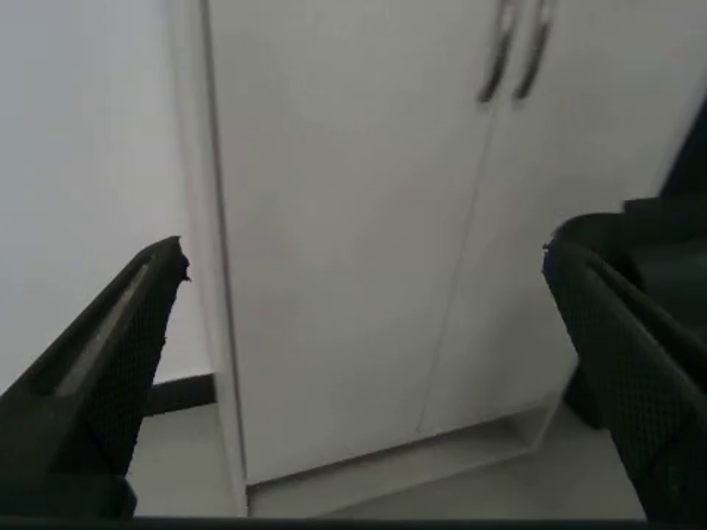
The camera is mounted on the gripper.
Estimate the camera's range to pixel x=150, y=99. Report lengths in metres. Answer: 0.512
Please tell me whether pixel x=610, y=40 or pixel x=676, y=147 is farther from the camera. Answer: pixel x=676, y=147
Okay, how far behind pixel x=36, y=390 does pixel x=480, y=483 sit? Report lengths in metres. Answer: 0.661
Which is farther away in this picture, pixel x=312, y=199 or pixel x=420, y=252? Answer: pixel x=420, y=252
How far off is pixel x=150, y=99 from pixel x=36, y=390? Report lengths in metres. Answer: 0.509
